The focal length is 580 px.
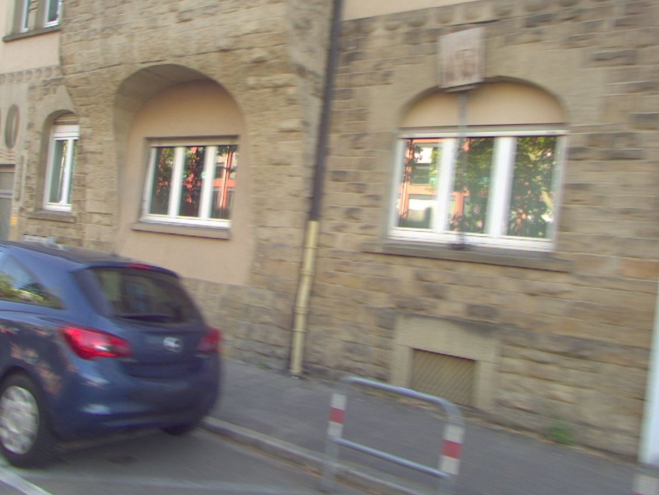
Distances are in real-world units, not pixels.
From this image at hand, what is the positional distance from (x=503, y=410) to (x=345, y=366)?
1.95 metres

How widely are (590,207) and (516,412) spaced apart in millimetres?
2220

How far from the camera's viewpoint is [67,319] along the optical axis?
372 centimetres

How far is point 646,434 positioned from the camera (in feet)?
19.1

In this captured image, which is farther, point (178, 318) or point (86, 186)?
point (86, 186)

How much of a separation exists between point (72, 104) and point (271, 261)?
15.1ft

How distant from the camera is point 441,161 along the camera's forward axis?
291 inches

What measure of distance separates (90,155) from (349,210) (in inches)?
195

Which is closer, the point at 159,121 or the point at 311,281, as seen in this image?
the point at 311,281

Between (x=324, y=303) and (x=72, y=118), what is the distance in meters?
6.81

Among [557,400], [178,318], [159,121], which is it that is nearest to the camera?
[178,318]

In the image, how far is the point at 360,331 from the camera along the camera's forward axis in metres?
7.38

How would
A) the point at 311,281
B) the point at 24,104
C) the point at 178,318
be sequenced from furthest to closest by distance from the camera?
the point at 24,104, the point at 311,281, the point at 178,318

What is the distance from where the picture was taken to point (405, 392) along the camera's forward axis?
7.06m

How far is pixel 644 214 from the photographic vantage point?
20.1 feet

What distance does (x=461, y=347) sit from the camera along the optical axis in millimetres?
6792

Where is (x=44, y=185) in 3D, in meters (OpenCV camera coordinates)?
(-5.80, -1.22, 11.24)

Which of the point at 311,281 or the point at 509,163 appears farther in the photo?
the point at 311,281

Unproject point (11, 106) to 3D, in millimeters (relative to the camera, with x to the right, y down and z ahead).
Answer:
(-6783, -2904, 11786)

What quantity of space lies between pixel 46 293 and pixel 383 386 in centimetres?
444

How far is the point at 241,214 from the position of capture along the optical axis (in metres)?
8.28

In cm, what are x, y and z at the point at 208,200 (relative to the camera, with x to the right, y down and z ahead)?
(-189, -70, 886)

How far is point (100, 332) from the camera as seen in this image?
3.72 m
